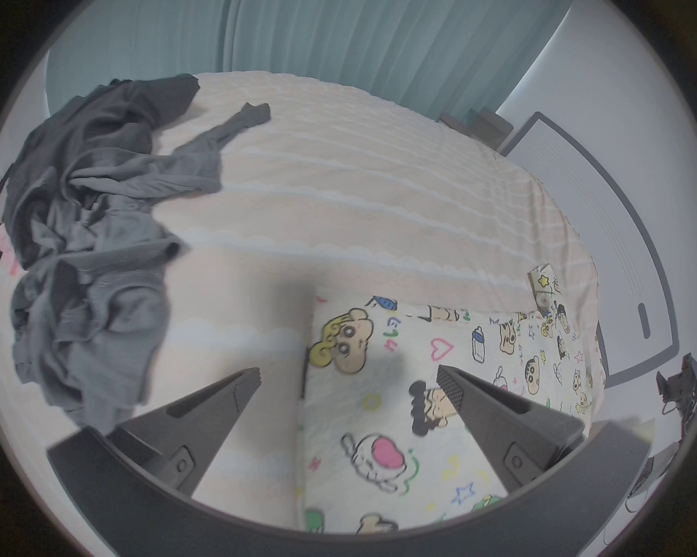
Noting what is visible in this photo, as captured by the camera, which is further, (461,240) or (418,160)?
(418,160)

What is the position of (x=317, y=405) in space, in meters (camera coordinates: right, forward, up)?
(-0.019, 0.103, -0.080)

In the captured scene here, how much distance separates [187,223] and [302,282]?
4.81 inches

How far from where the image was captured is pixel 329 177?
0.218m

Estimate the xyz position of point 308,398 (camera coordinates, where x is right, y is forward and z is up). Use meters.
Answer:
(-0.025, 0.104, -0.075)

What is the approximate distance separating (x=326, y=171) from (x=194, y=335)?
0.228 metres

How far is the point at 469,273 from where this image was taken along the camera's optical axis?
0.692 feet

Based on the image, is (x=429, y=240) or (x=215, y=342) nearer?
(x=215, y=342)

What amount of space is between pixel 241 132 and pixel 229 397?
341 millimetres

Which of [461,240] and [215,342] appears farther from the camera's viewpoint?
[461,240]

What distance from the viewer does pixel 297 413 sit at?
98 mm

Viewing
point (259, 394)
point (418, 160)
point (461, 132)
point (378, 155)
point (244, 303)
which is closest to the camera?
point (259, 394)

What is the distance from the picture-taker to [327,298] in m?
0.131

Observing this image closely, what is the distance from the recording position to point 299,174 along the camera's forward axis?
0.205 metres

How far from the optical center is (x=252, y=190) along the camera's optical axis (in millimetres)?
174

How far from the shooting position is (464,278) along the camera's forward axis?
20.4cm

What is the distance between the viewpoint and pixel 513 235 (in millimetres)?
335

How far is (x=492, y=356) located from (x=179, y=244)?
31.5 centimetres

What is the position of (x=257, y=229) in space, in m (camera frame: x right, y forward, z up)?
(-0.080, 0.153, 0.043)

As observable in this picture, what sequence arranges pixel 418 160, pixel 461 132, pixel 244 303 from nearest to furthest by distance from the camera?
pixel 244 303 < pixel 418 160 < pixel 461 132

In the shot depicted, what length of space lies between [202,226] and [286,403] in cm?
15.7

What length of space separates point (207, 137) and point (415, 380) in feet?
1.218

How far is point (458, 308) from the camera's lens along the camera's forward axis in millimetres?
176
